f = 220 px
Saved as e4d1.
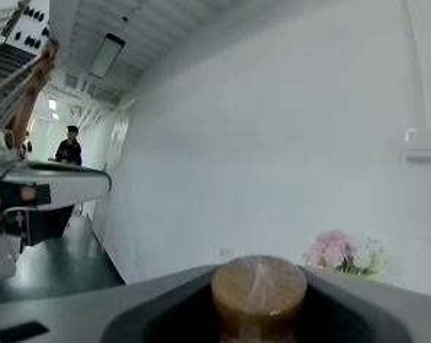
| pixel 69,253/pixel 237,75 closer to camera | pixel 237,75 |
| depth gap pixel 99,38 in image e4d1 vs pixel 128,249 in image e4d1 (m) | 0.44 |
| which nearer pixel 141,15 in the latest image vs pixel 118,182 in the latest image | pixel 141,15 in the latest image |
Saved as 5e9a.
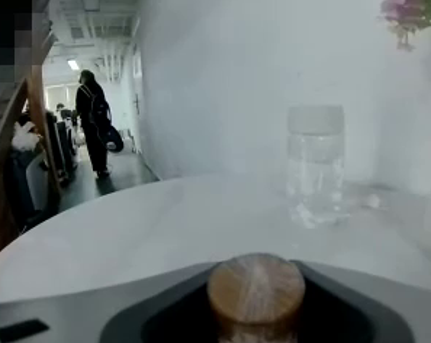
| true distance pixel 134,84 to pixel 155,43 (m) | 1.95 |
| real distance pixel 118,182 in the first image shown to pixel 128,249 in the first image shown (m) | 1.01 |
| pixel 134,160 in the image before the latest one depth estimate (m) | 2.39 |
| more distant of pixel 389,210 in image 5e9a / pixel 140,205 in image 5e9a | pixel 140,205 in image 5e9a |
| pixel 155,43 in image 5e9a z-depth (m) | 1.75 |
